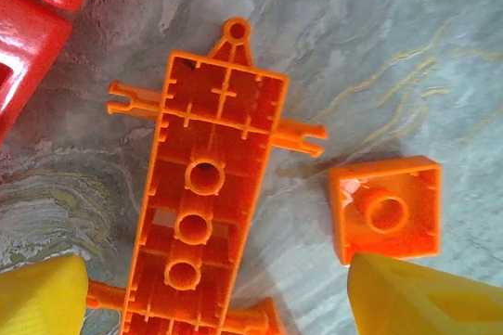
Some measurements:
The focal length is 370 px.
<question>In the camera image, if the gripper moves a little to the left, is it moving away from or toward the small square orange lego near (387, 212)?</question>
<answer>away from</answer>
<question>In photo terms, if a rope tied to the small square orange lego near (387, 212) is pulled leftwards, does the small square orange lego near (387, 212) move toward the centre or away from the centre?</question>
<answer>toward the centre</answer>
